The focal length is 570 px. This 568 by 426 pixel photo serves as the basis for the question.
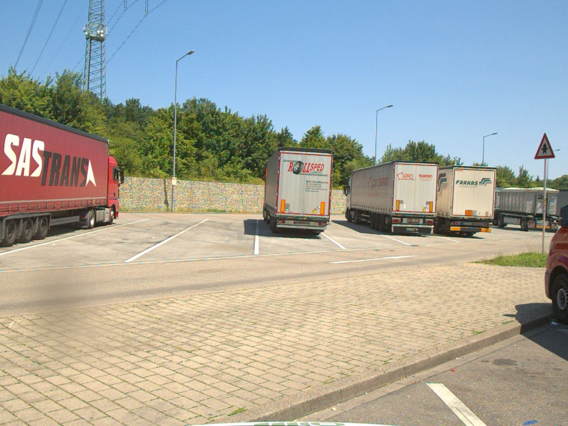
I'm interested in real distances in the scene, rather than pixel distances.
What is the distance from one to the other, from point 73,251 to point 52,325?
36.9 ft

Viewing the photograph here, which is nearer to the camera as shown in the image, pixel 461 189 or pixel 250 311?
pixel 250 311

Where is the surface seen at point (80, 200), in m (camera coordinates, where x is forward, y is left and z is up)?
(23.72, 8.49, 0.50)

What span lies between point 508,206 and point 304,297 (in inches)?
1801

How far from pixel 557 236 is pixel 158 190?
41.6 metres

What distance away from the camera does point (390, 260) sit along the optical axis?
17.1 metres

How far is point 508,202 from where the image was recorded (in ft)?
165

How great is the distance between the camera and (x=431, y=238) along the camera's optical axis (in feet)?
102

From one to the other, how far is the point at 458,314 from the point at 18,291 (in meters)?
7.14

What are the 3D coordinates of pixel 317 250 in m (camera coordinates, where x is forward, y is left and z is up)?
(21.25, -1.25, -1.32)

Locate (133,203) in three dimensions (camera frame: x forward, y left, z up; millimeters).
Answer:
(45613, 12031, 756)

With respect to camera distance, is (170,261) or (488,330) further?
(170,261)

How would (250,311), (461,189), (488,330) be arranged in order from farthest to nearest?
1. (461,189)
2. (250,311)
3. (488,330)

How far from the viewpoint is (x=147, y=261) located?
51.9 ft

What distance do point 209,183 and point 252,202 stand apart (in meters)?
5.41

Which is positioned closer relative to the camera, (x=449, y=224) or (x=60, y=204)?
(x=60, y=204)

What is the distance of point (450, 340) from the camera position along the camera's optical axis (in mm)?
6530

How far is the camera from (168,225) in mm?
31254

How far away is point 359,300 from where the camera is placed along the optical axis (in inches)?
351

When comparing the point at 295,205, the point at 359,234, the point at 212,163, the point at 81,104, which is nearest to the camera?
the point at 295,205

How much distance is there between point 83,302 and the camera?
8.56 m

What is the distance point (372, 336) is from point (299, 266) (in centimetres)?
840

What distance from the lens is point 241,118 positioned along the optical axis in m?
61.6
